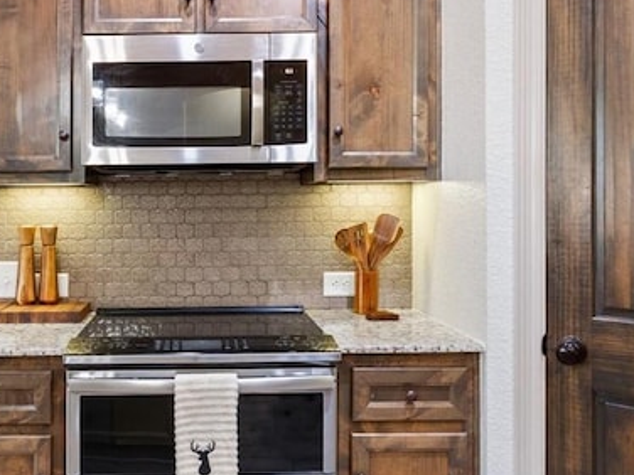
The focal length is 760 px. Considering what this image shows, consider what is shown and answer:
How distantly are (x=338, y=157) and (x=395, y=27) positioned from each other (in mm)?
440

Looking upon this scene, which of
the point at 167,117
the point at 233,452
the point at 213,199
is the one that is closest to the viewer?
the point at 233,452

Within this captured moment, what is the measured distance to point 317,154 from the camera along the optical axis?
2.39 meters

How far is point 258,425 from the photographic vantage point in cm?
201

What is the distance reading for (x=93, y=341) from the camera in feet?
6.86

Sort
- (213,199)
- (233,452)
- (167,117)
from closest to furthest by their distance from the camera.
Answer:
1. (233,452)
2. (167,117)
3. (213,199)

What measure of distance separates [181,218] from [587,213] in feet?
4.59

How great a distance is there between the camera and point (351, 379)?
6.81 ft

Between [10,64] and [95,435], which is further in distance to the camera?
[10,64]

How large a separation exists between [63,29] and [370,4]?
954 millimetres

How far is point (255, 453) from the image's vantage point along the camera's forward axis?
2002 mm

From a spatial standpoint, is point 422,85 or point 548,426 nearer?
point 548,426

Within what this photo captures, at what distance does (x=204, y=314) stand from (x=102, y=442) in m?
0.76

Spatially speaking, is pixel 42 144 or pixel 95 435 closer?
pixel 95 435

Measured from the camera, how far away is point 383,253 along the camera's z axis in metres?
2.58

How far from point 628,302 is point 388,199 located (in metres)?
1.08

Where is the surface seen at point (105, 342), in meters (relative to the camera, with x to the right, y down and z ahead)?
(-0.59, 0.29, 2.07)

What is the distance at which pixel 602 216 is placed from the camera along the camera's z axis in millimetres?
1914

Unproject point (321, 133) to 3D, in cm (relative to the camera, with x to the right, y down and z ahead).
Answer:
(1, -32, 240)

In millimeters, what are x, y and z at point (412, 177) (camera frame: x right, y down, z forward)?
(300, -189, 2447)

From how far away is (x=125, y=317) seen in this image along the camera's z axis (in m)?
2.57

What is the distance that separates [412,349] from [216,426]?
572mm

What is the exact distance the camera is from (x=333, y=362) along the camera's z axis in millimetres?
2039
